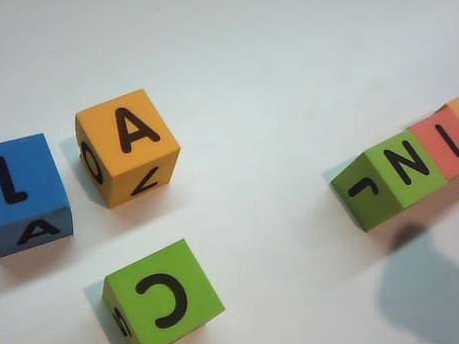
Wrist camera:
Sweeping your gaze from the left side of the picture, which of the green cube located at (395, 173) or the yellow-orange cube located at (130, 149) would you notice earlier?
the yellow-orange cube
To drag the blue block located at (10, 179) away from the green cube located at (395, 173), should I pull it leftward in the picture?
yes
If a push sent the green block located at (159, 297) sliding away from the blue block located at (10, 179), which direction would it head from the camera's viewpoint, left or right?
right
Would pulling the green block located at (159, 297) to the left bring it closer to the centre of the photo?
no
